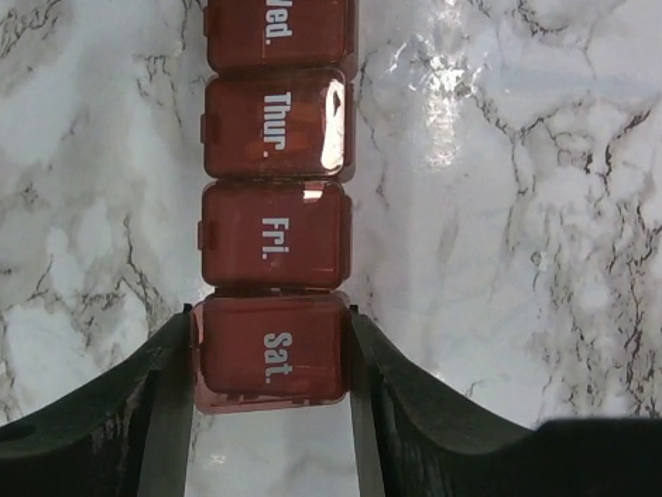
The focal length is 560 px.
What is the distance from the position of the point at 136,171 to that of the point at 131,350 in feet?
0.23

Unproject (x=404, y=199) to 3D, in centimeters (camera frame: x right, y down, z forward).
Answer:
(2.6, -1.8, 20.4)

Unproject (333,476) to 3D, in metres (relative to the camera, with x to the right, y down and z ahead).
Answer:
(0.001, 0.088, 0.213)

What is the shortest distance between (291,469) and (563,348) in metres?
0.11

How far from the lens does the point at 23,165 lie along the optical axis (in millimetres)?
212

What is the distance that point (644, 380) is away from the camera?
0.20 meters

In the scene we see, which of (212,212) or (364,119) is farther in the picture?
(364,119)

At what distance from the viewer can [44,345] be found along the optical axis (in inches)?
8.53

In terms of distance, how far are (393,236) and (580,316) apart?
7.3 centimetres

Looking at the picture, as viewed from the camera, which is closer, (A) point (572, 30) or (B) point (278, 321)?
(B) point (278, 321)

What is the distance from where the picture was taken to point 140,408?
89mm

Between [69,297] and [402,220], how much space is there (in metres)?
0.13

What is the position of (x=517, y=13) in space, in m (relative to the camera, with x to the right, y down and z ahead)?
(0.064, -0.082, 0.197)

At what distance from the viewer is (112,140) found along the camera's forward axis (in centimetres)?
20.9

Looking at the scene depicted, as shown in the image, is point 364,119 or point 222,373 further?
point 364,119

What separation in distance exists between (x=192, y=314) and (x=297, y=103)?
0.06 metres

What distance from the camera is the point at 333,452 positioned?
0.21 meters

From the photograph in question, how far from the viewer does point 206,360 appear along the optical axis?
0.14 m

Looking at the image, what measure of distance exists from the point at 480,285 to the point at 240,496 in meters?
0.12

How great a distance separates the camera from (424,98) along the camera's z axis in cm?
20.1

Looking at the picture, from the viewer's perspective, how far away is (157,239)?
0.21 metres
